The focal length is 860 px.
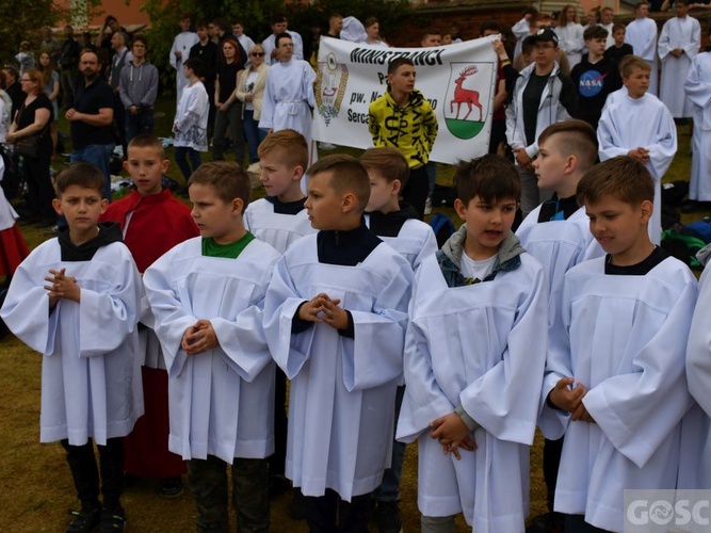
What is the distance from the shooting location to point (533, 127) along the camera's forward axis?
853 cm

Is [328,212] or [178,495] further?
[178,495]

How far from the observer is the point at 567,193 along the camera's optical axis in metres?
3.97

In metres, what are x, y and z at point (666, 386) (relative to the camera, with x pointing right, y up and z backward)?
(1.07, -0.41, -2.97)

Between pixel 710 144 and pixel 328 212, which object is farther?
pixel 710 144

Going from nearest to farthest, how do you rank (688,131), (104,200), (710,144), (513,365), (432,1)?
(513,365)
(104,200)
(710,144)
(688,131)
(432,1)

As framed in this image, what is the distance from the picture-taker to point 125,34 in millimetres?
17264

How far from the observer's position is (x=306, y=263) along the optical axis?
12.0 feet

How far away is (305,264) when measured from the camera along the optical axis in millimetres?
3669

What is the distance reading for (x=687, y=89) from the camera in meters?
11.2

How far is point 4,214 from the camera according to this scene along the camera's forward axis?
871 cm

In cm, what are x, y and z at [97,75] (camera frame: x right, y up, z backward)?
(-310, 230, -1042)

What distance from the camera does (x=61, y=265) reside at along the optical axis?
404cm

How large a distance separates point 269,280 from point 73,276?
960mm

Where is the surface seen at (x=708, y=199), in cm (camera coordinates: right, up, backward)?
(426, 80, -1042)

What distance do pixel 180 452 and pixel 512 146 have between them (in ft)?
18.9

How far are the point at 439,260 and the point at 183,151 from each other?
9598 millimetres

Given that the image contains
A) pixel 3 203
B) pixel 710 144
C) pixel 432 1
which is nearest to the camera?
pixel 3 203

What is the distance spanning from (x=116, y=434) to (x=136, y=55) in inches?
433

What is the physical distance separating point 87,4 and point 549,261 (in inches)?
789

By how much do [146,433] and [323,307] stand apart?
1634mm

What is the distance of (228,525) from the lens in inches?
161
